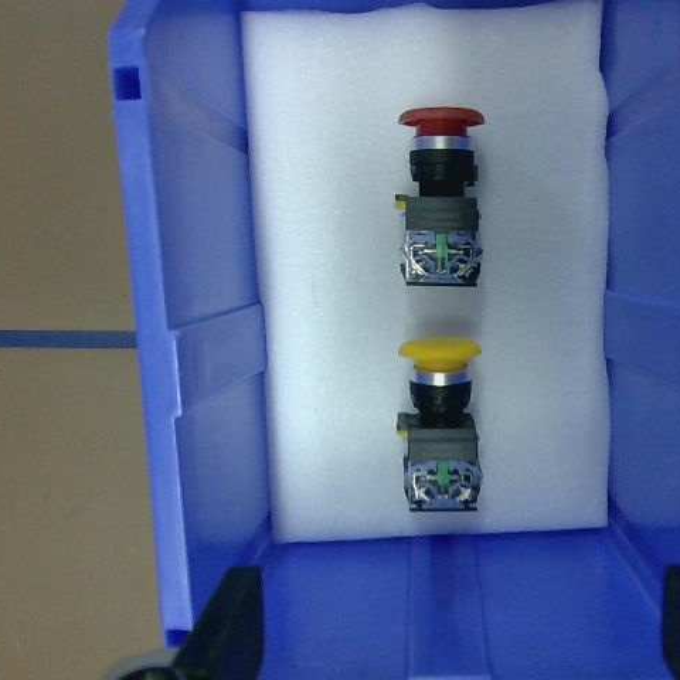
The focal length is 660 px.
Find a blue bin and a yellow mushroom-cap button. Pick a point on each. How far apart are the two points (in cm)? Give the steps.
Blue bin: pixel (560, 602), depth ~ 26.8 cm
Yellow mushroom-cap button: pixel (437, 354), depth ~ 27.4 cm
Gap across the image ~ 11.3 cm
Depth gap = 27.4 - 26.8 = 0.6 cm
Straight-line distance = sqrt(gap across the image**2 + depth gap**2) = sqrt(11.3**2 + 0.6**2) = 11.3 cm
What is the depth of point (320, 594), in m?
0.278
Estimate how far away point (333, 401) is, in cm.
30.2
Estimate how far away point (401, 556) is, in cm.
30.0
